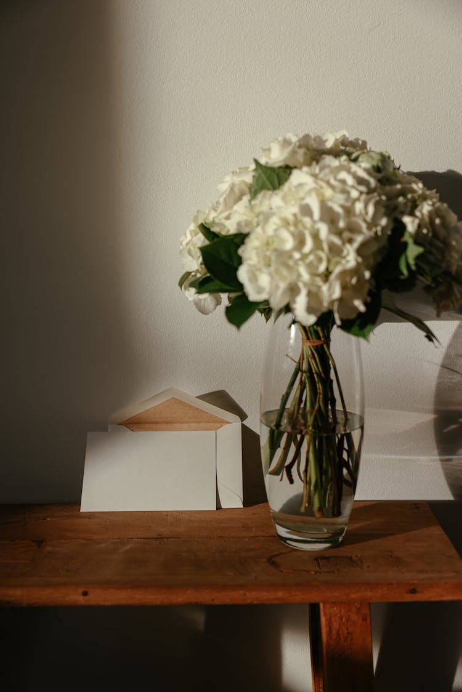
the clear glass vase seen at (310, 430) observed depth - 1107 millimetres
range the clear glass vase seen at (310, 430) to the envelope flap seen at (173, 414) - 252 millimetres
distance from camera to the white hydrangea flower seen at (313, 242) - 959 millimetres
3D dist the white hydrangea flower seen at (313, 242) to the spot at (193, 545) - 436 millimetres
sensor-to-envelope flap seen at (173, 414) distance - 1289 millimetres
